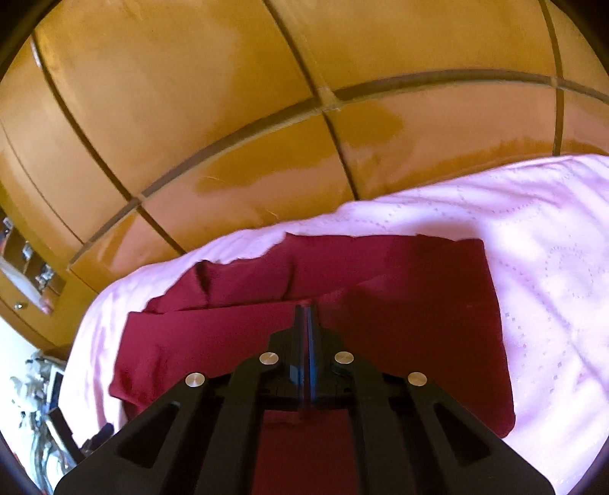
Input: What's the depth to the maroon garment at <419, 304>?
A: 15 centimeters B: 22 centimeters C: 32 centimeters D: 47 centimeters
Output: A
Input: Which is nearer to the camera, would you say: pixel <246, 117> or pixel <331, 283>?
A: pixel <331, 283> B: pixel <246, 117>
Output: A
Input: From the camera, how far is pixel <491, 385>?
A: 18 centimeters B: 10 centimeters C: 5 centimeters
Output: B
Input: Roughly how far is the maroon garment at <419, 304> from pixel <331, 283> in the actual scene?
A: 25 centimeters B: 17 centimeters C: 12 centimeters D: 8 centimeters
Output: D
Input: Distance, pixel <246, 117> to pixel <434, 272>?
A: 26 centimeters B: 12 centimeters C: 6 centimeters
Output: A
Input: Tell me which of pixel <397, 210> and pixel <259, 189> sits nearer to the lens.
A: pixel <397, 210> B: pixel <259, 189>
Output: A
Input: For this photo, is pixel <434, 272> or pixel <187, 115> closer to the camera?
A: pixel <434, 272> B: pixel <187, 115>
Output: A
